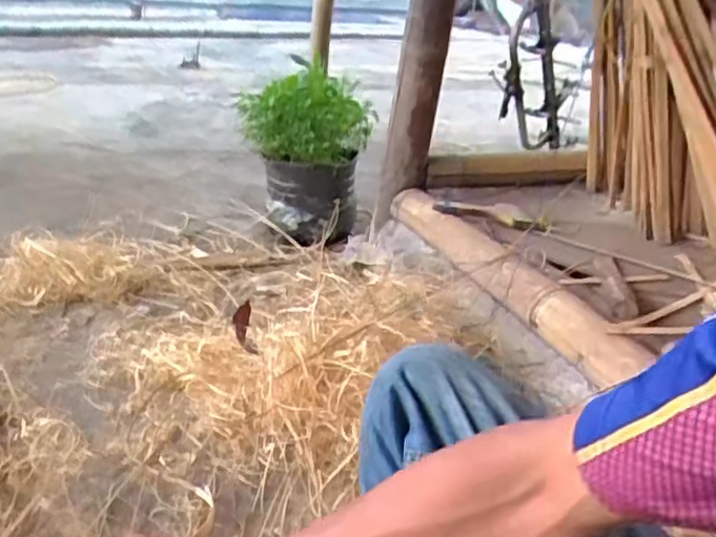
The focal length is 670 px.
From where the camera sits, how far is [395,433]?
0.510 meters

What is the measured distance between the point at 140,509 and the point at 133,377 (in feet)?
0.861

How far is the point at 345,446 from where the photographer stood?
2.871 feet

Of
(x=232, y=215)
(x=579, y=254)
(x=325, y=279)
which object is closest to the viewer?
(x=579, y=254)

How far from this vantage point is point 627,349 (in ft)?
3.088

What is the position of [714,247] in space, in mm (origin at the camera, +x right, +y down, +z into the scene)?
(647, -39, 1280)

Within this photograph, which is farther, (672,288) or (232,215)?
(232,215)

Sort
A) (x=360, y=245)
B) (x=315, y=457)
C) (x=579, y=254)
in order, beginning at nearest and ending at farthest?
(x=315, y=457)
(x=579, y=254)
(x=360, y=245)

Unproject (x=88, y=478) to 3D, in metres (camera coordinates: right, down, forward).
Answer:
(-0.341, 0.267, 0.831)

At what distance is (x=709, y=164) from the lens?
1.256 metres

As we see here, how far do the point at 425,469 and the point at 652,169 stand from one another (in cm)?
105.6

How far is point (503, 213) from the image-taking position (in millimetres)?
1359

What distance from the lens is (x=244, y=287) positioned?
51.84 inches

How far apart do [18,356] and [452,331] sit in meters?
0.701

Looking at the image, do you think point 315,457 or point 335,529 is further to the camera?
point 315,457

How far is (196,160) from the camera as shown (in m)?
2.186

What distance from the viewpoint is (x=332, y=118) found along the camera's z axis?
5.174 ft

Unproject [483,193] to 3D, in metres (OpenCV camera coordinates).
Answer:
(0.254, -0.153, 1.397)

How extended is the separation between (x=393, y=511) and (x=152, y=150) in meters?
1.996

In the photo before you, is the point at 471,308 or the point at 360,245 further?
the point at 360,245

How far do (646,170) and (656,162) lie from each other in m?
0.023

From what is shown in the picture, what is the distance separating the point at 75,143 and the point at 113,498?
5.064 ft

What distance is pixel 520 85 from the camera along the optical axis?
1.489 m
